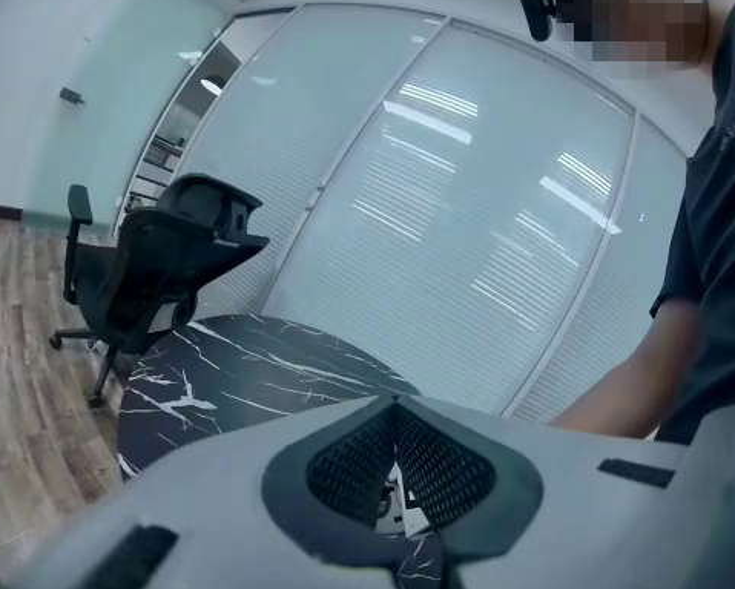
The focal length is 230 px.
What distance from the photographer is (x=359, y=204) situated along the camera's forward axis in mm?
872

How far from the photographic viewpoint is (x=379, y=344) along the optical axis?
86.8cm

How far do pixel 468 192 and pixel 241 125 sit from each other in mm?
1237

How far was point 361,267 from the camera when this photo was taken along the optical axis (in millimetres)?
878

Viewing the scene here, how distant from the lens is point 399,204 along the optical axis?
833mm

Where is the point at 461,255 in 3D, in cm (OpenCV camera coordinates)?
(33.5, -14.1, 78.2)

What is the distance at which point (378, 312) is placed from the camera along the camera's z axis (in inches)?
34.10

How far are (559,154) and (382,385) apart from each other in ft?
3.68

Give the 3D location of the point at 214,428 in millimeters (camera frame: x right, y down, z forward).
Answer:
(-238, 206, 302)

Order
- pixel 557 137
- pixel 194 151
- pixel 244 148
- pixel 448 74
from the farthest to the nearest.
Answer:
pixel 194 151 → pixel 244 148 → pixel 448 74 → pixel 557 137

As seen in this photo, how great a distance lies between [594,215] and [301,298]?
124.1 cm

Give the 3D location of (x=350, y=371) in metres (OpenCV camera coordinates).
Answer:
(-0.053, 0.233, 0.684)

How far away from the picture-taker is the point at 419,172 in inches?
31.83

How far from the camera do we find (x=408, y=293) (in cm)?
83.5

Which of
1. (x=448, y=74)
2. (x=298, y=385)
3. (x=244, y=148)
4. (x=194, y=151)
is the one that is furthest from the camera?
(x=194, y=151)

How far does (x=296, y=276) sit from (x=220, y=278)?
1.483 ft

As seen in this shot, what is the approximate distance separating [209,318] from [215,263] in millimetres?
291

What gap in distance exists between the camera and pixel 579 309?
2.188 feet

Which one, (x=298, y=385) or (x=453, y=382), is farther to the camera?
(x=453, y=382)

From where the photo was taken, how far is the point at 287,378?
51.3cm

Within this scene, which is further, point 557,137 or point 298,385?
point 557,137

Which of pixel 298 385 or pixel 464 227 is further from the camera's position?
pixel 464 227

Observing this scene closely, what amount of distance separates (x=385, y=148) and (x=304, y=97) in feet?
1.83
